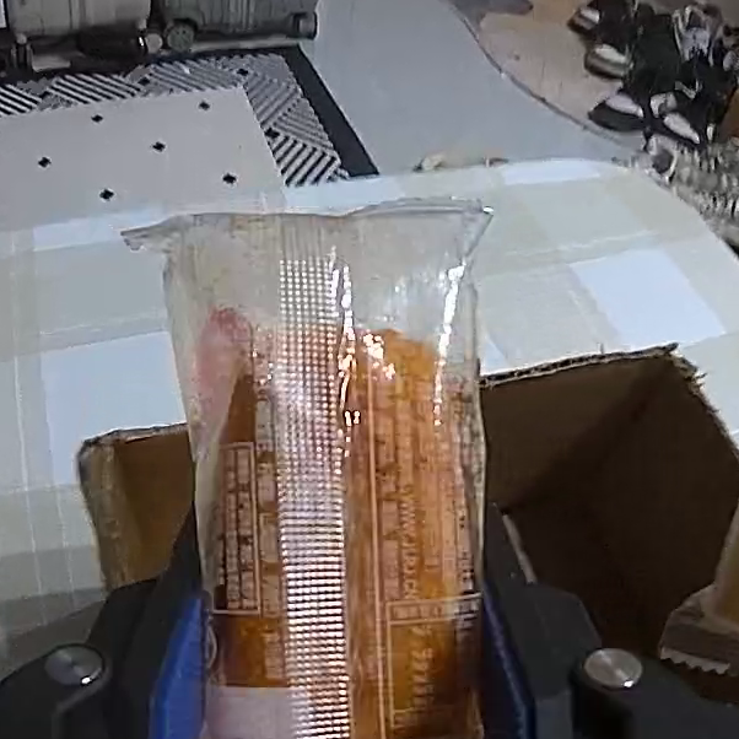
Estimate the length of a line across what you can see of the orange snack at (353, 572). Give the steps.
True size ≈ 3.9 cm
Opposite edges: (207, 584), (478, 562)
Size in pixels = √((478 − 207)² + (584 − 562)²) = 272 px
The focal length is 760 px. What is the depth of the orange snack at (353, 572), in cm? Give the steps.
Distance = focal length × true size ÷ size in pixels = 760 × 3.9 ÷ 272 = 10.9 cm
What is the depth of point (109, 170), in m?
1.20
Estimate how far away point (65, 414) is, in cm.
34.9
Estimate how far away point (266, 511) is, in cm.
10.6
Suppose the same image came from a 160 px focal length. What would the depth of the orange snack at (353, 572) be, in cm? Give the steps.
Distance = focal length × true size ÷ size in pixels = 160 × 3.9 ÷ 272 = 2.3 cm
